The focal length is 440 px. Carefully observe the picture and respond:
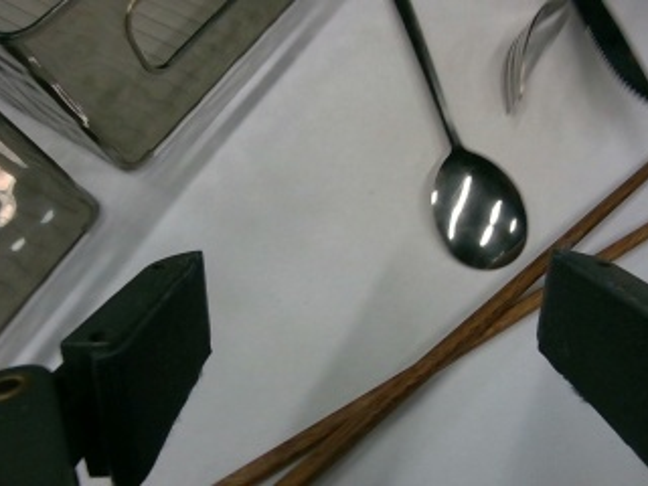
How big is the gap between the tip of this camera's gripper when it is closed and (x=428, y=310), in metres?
0.06

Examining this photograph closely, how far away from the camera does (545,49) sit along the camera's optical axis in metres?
0.21

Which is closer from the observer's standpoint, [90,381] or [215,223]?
[90,381]

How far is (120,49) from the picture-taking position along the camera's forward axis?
0.547 feet

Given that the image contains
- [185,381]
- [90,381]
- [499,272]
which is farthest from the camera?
[499,272]

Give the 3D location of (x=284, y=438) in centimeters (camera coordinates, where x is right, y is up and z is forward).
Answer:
(-1.4, -6.8, 15.3)

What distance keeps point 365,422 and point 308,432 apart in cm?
2.0

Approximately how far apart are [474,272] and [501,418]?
0.05 m

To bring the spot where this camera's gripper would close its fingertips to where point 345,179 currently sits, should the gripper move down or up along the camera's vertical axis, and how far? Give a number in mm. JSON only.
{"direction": "up", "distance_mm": 36}

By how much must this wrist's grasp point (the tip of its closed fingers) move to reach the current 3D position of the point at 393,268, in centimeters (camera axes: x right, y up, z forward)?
(1.4, -0.3, 6.2)

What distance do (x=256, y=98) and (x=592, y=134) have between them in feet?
0.52

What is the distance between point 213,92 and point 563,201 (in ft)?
0.56

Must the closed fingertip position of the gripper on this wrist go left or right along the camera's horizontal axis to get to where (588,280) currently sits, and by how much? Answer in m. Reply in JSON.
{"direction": "right", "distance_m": 0.034}

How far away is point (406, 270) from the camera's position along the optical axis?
0.17 meters

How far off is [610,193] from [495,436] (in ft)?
0.36

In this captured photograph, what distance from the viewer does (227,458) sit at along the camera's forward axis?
15.3 centimetres

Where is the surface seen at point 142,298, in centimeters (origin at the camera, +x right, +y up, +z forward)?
(-3.2, -1.0, 7.8)

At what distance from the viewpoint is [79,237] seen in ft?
0.63

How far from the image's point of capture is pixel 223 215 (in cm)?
19.3

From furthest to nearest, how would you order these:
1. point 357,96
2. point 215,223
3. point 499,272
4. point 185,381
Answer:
point 357,96
point 215,223
point 499,272
point 185,381

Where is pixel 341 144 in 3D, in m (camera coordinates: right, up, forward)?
(0.008, 0.045, 0.202)

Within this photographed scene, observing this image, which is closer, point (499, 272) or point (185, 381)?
point (185, 381)

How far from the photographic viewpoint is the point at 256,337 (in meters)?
0.17

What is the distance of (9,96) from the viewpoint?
0.696 feet

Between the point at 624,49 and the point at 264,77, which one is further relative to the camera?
the point at 264,77

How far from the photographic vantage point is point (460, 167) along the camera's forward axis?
18.6 cm

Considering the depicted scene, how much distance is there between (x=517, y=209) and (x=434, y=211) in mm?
33
